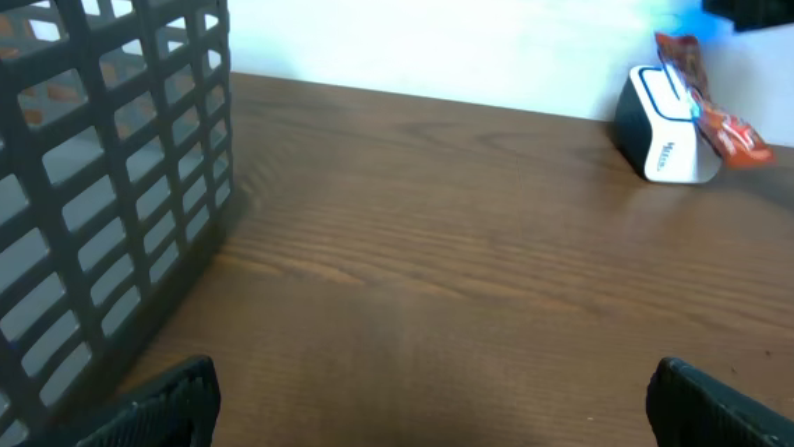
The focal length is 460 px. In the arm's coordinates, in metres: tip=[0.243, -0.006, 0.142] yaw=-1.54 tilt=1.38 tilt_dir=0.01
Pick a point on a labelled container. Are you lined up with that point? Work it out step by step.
Labelled container: at (106, 97)
Spot straight below the gripper: below the image
Error right in the image ~ -0.130 m
Error up in the image ~ 0.115 m
Image right, in the arm's axes = (cos(yaw), sin(yaw)) = (cos(-1.54), sin(-1.54)) = (0.031, -1.000)
Image up, in the arm's axes = (-sin(yaw), cos(yaw)) = (1.000, 0.031)
Move = error right * image right + error up * image up = -0.130 * (0.031, -1.000) + 0.115 * (1.000, 0.031) = (0.111, 0.134) m
Goal = tip + move = (0.243, -0.006) + (0.111, 0.134) = (0.354, 0.128) m
Length of the move = sqrt(0.111**2 + 0.134**2) = 0.174 m
Lined up (within 0.02 m)? 0.174 >= 0.02, so no
